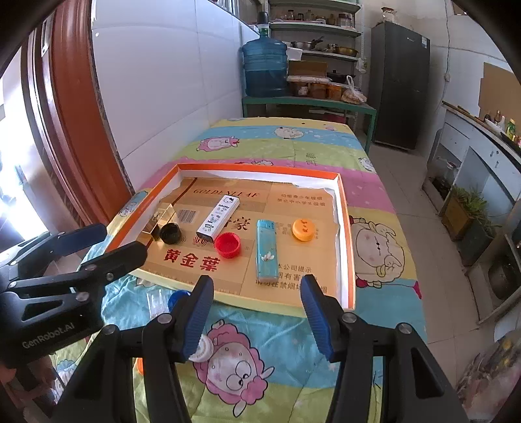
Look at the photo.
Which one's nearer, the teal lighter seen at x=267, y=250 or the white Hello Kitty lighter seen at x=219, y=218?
the teal lighter
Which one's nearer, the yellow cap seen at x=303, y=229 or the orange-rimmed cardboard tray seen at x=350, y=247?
the orange-rimmed cardboard tray
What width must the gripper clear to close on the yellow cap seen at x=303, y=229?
1.2 inches
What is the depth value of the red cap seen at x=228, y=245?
9.6 inches
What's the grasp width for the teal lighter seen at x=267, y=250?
0.9 inches
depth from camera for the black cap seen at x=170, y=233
10.0 inches
